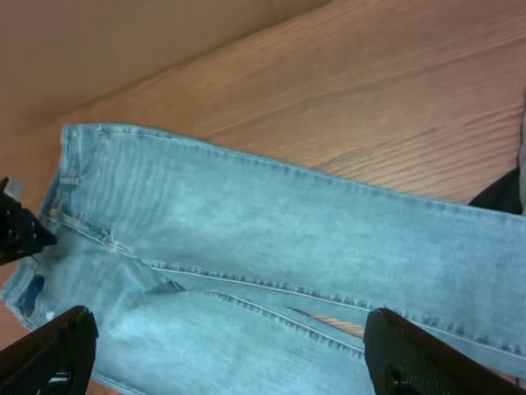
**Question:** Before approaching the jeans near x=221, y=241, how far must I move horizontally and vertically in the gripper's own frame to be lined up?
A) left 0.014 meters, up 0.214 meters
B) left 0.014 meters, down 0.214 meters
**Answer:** B

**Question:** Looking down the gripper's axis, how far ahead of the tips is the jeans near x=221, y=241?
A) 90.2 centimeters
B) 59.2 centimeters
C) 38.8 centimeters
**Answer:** C

